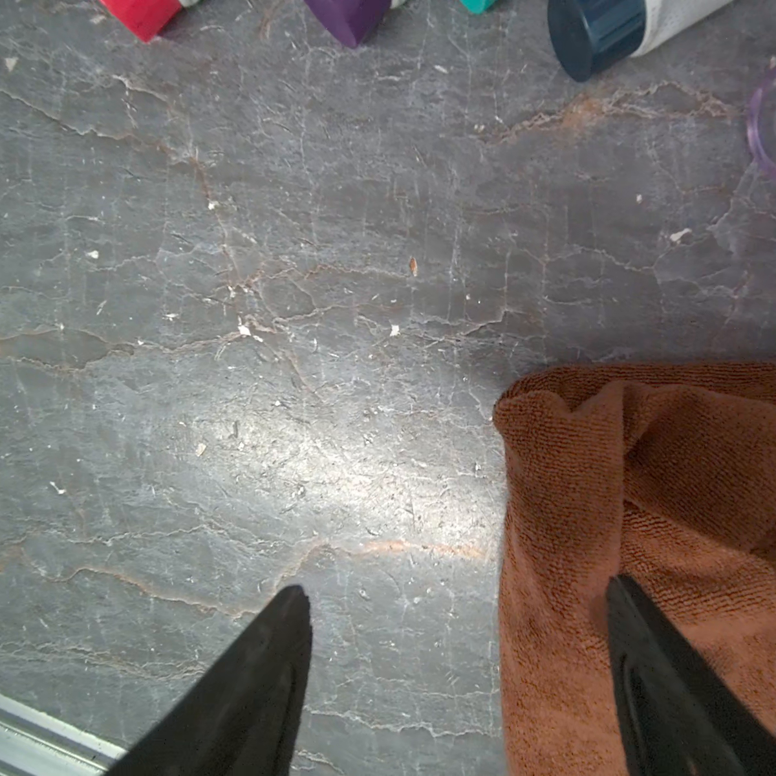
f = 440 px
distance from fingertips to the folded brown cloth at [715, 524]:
9 cm
